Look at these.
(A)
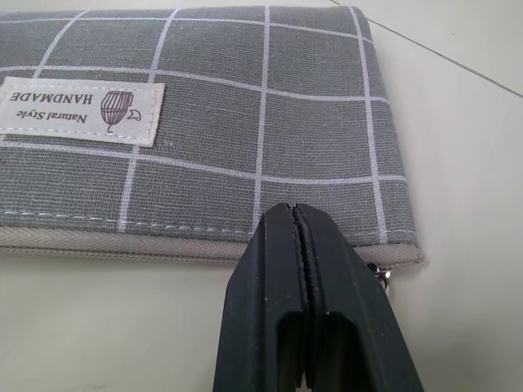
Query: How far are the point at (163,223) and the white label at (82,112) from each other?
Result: 47 mm.
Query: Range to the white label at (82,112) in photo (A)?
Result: 103 mm.
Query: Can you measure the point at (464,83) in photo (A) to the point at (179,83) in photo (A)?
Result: 125 mm.
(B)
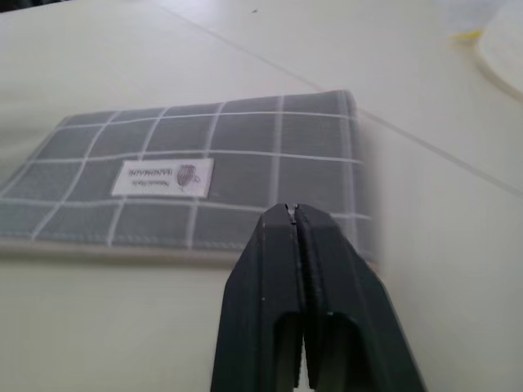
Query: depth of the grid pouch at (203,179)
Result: 174 mm.
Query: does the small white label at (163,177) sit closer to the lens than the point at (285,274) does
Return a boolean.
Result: False
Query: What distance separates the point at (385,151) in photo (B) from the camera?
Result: 214 mm.
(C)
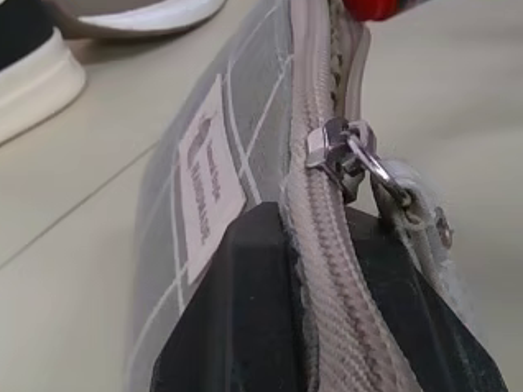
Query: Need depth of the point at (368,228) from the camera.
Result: 76 mm.
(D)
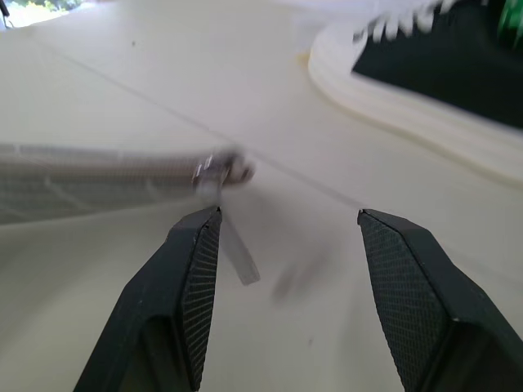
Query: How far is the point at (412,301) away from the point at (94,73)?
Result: 478 mm.
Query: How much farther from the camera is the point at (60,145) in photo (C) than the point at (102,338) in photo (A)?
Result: 272 mm.
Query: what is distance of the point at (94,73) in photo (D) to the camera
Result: 428 mm.
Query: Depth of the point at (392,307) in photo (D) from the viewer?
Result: 76 mm.
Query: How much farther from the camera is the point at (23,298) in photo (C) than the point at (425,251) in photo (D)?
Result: 180 mm.
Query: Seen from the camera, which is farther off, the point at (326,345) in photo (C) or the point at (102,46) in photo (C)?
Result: The point at (102,46) in photo (C).
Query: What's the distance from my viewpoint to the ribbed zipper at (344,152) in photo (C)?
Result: 81 mm.
